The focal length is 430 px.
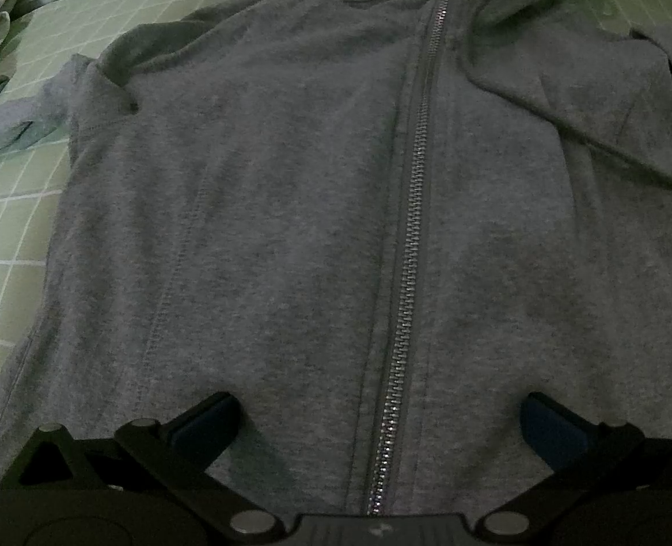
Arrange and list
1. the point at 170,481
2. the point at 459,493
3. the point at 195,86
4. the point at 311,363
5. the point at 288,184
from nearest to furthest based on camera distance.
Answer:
the point at 170,481 → the point at 459,493 → the point at 311,363 → the point at 288,184 → the point at 195,86

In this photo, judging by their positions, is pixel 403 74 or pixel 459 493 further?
pixel 403 74

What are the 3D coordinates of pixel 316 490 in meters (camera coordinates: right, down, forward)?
(-0.008, 0.071, 0.125)

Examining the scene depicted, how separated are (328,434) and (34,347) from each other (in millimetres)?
140

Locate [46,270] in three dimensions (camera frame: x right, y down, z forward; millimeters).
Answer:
(-149, -2, 179)

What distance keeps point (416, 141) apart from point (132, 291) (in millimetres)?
142

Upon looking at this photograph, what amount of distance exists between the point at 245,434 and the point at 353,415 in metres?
0.038

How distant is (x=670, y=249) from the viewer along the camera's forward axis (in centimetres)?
14.7

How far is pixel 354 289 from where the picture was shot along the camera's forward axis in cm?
15.6

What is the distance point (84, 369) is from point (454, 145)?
188 mm

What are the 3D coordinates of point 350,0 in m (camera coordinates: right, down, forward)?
(0.005, -0.183, 0.240)

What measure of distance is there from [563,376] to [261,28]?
0.852 feet

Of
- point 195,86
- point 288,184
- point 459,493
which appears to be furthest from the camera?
point 195,86

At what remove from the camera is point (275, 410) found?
137 mm

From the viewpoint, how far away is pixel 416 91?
0.198 m

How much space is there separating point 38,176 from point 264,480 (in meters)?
0.243

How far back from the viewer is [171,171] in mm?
195

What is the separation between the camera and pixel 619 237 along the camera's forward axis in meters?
0.153

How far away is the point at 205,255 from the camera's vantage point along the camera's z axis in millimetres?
172

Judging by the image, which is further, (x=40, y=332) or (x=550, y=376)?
(x=40, y=332)

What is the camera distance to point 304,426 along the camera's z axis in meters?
0.134

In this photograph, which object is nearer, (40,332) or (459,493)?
(459,493)

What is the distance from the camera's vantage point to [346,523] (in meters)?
0.058
